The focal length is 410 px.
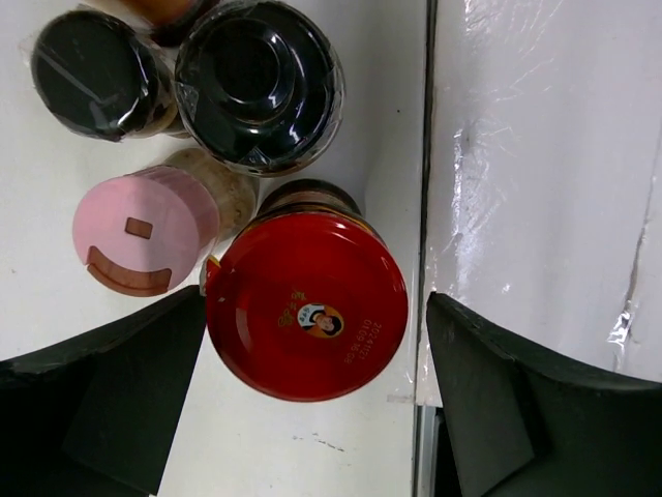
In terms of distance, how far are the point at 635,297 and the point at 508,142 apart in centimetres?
15.0

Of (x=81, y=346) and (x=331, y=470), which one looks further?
(x=331, y=470)

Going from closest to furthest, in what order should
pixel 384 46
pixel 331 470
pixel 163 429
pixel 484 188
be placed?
pixel 163 429 < pixel 384 46 < pixel 484 188 < pixel 331 470

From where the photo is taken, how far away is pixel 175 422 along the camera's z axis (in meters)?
0.124

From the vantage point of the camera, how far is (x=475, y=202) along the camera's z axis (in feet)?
0.844

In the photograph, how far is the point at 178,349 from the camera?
4.90 inches

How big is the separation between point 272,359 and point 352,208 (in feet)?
0.418

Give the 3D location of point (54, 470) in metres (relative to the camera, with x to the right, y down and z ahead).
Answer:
(-0.050, 0.039, 0.072)

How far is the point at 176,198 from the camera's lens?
0.147m

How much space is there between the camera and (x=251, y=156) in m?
0.140

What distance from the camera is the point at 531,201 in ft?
0.850

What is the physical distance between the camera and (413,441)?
0.305 meters

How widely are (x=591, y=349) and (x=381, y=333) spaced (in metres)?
0.238

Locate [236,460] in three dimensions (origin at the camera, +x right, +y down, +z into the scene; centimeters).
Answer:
(-7.1, 15.5, 30.2)

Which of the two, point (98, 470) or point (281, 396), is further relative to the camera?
point (281, 396)

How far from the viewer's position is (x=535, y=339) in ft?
0.938

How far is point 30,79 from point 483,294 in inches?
11.97
